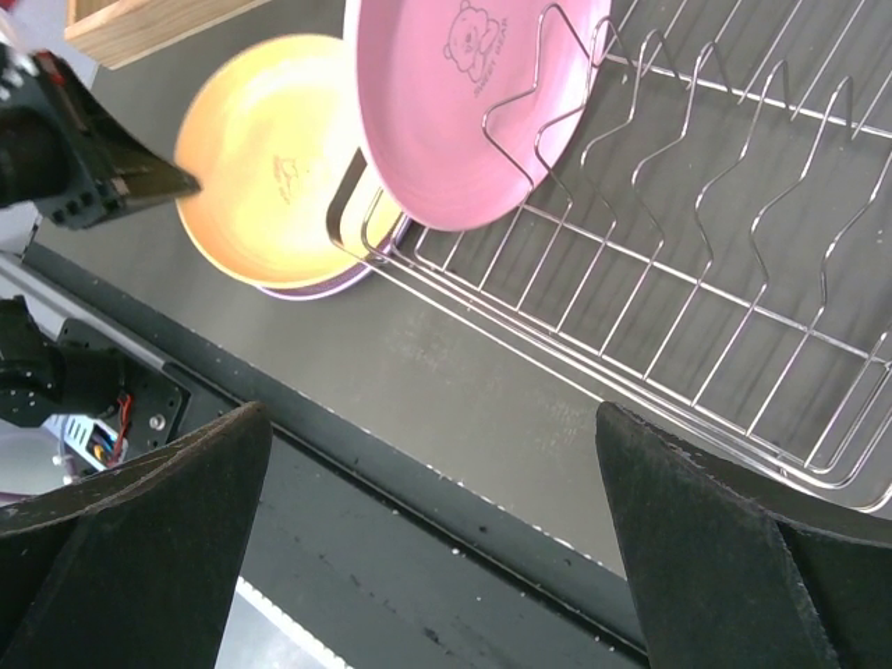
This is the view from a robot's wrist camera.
the dish rack seen at (691, 271) side-to-side offset from the gripper axis (m; use signs: + is right) = 0.156
the orange-tan plate seen at (268, 142) left-right offset from the gripper axis (m; count right as positive) = -0.144
the pink plate seen at (438, 62) distance (gripper tips) (m) = 0.212
forward TCP travel left to the orange-tan plate seen at (268, 142) (m) = 0.338
